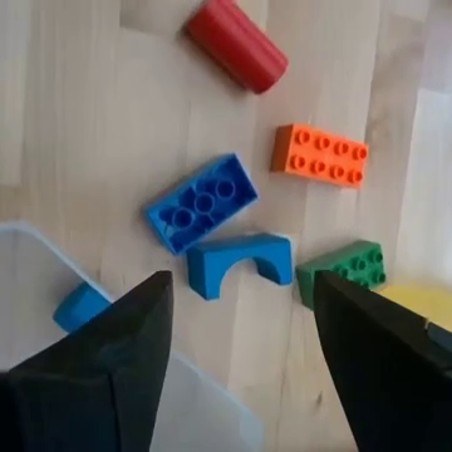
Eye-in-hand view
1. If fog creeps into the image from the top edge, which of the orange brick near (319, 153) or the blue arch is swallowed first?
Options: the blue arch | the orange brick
the orange brick
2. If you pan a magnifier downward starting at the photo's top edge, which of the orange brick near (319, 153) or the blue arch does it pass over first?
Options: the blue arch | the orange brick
the orange brick
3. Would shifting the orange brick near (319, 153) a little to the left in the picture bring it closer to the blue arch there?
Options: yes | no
yes
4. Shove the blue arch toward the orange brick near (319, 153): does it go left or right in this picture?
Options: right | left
right
